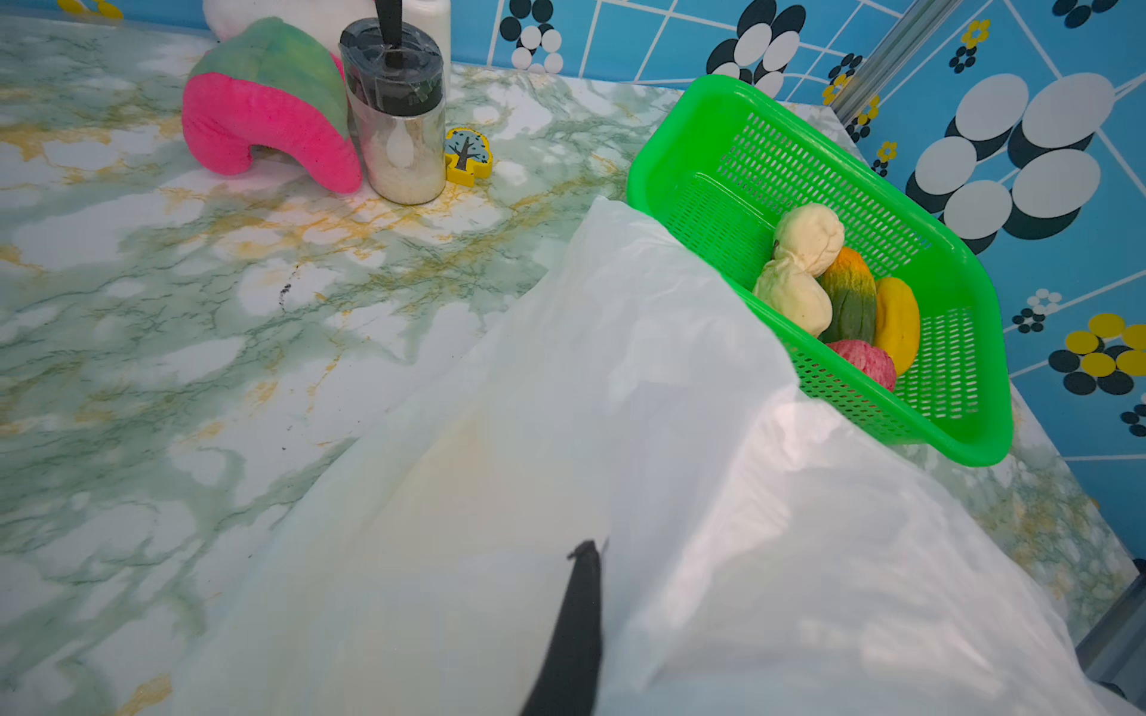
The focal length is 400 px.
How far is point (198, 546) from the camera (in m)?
0.221
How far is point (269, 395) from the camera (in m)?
0.262
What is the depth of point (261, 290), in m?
0.286
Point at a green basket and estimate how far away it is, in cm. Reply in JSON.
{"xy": [734, 160], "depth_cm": 47.3}
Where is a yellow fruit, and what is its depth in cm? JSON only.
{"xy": [897, 309], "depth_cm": 43.1}
